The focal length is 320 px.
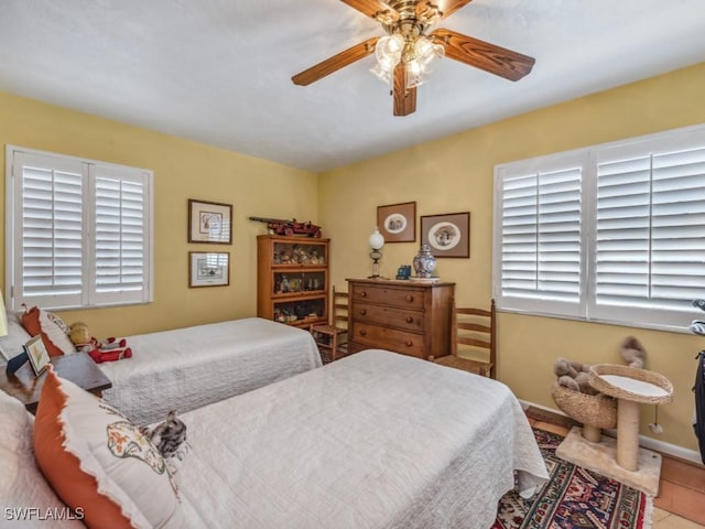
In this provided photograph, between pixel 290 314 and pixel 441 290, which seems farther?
pixel 290 314

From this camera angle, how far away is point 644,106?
7.13 ft

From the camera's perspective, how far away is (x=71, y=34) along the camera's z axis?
1.71m

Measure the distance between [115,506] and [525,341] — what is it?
2870mm

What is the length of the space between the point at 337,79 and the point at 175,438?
219 cm

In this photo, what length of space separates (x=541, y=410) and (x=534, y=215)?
162 cm

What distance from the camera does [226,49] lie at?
1.83 metres

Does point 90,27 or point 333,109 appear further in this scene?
point 333,109

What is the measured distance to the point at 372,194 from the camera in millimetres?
3879

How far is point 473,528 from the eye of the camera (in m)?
1.17

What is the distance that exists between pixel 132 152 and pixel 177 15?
1.82m

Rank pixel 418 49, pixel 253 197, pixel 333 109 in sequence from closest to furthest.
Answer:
pixel 418 49 < pixel 333 109 < pixel 253 197

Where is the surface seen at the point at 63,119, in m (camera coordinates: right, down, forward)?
(-2.38, -1.19, 2.60)

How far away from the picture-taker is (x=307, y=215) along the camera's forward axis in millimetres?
4473

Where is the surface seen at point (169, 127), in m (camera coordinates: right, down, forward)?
(-1.72, -1.29, 2.96)

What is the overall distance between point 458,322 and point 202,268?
2735 mm

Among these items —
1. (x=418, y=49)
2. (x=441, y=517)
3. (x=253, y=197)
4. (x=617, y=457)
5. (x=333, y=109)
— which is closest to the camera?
(x=441, y=517)

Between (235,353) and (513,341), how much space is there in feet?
7.67

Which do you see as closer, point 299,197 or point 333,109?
point 333,109

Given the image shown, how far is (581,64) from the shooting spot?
1984 millimetres

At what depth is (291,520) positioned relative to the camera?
0.82 meters

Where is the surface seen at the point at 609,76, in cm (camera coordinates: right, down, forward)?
(174, -127, 213)

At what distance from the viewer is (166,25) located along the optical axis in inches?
64.6
